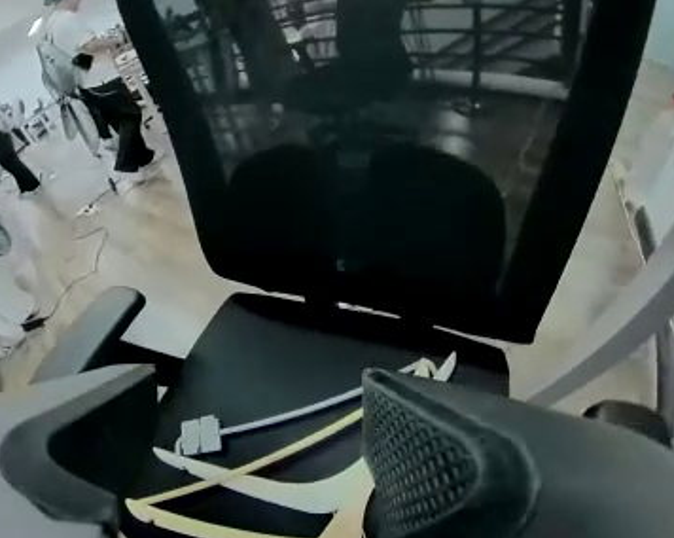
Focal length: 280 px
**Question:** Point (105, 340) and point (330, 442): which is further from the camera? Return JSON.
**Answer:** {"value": "point (330, 442)"}

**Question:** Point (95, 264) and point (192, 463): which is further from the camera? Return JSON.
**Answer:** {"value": "point (95, 264)"}

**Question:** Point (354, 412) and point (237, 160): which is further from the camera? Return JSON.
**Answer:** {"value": "point (354, 412)"}

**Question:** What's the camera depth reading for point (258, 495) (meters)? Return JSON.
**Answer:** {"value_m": 0.321}

